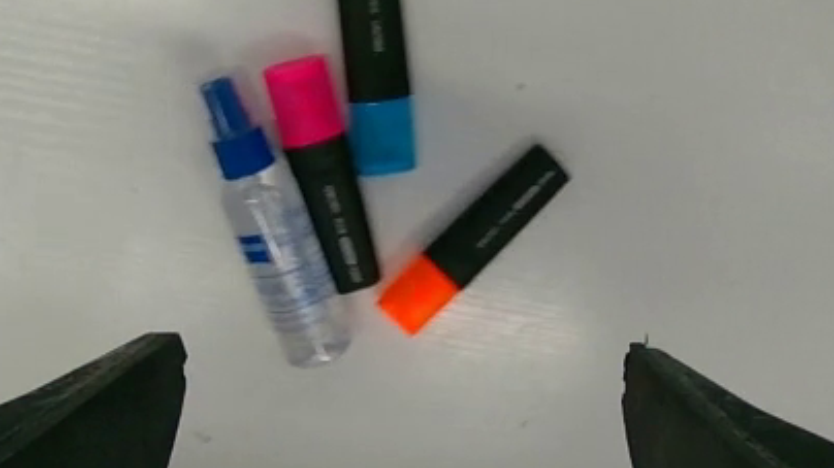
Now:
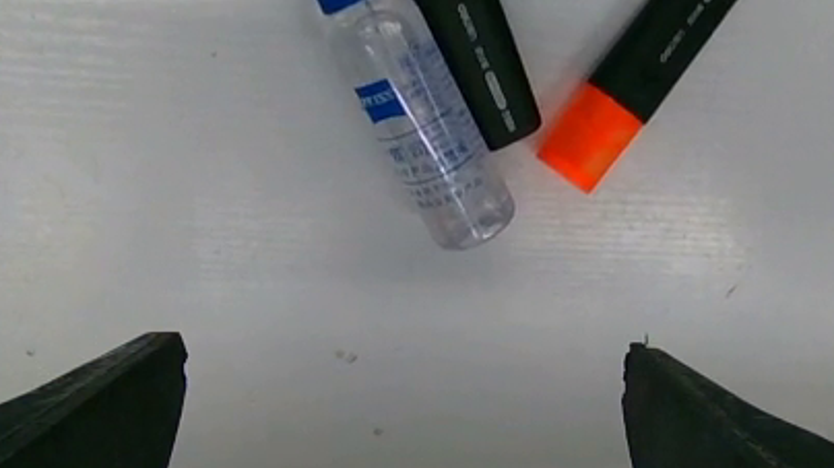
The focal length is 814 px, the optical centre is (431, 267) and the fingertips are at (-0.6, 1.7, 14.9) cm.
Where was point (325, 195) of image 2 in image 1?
[204, 309]
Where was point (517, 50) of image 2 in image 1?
[368, 224]
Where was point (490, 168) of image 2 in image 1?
[336, 307]
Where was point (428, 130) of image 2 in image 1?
[291, 274]
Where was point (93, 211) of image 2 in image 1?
[11, 291]
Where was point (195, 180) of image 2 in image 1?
[99, 284]
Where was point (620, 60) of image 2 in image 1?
[448, 242]
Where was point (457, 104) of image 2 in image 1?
[318, 257]
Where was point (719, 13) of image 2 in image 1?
[525, 219]
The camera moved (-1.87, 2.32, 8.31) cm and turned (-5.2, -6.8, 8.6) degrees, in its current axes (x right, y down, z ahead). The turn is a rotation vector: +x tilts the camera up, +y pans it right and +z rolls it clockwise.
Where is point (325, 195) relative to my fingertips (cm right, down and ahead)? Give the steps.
Match in image 1: (204, 309)
Lens distortion: small
Without the rotation = (204, 309) rotated by (5.2, 6.8, -8.6) degrees = (308, 261)
Disparity in y = 261 − 195 = 66 px
Pixels from centre = 261 − 267 = -6 px
Depth = (focal length × move down − pixels from centre × move ahead) ÷ disparity = (814 × 2.32 − (-6) × 8.31) ÷ 66 = (1888.48 − (-49.86)) ÷ 66 = 1938.34 ÷ 66 = 29.4 cm
Right of the camera = (x − centre x) × depth ÷ focal length = (325 − 431) × 29.4 ÷ 814 = -3.8 cm
Down from the camera = (y − centre y) × depth ÷ focal length = (195 − 267) × 29.4 ÷ 814 = -2.6 cm
Offset = (right, down, depth) − fingertips = (-3.8, -2.6, 29.4) − (-0.6, 1.7, 14.9) = (-3.2, -4.3, 14.5) cm
Between the fingers? no
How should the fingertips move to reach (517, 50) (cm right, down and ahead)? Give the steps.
Match in image 1: (368, 224)
Lens distortion: small
Without the rotation = (368, 224) rotated by (5.2, 6.8, -8.6) degrees = (453, 152)
Disparity in y = 152 − 50 = 102 px
Pixels from centre = 152 − 267 = -115 px
Depth = (focal length × move down − pixels from centre × move ahead) ÷ disparity = (814 × 2.32 − (-115) × 8.31) ÷ 102 = (1888.48 − (-955.65)) ÷ 102 = 2844.13 ÷ 102 = 27.9 cm
Right of the camera = (x − centre x) × depth ÷ focal length = (517 − 431) × 27.9 ÷ 814 = 2.9 cm
Down from the camera = (y − centre y) × depth ÷ focal length = (50 − 267) × 27.9 ÷ 814 = -7.4 cm
Offset = (right, down, depth) − fingertips = (2.9, -7.4, 27.9) − (-0.6, 1.7, 14.9) = (3.5, -9.1, 13.0) cm
Between the fingers? no
